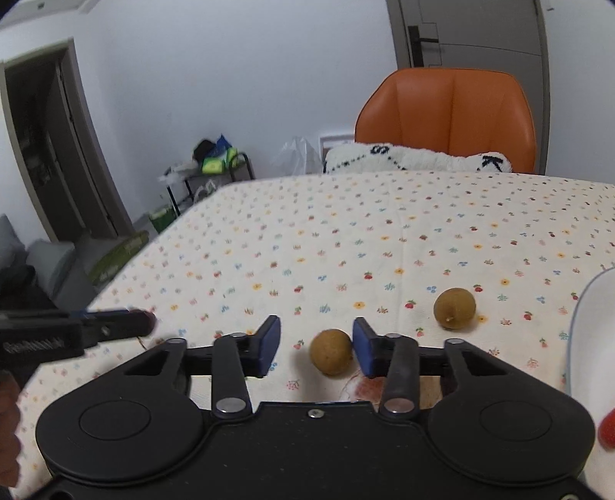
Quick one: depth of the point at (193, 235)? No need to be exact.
about 0.35 meters
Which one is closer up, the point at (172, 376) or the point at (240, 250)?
the point at (172, 376)
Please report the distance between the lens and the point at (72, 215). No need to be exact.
about 2.49 meters
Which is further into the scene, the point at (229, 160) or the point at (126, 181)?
the point at (126, 181)
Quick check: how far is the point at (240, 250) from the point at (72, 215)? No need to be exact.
about 3.60 meters
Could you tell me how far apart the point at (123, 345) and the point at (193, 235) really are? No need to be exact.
about 0.18 meters
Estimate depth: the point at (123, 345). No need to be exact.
about 0.21 meters
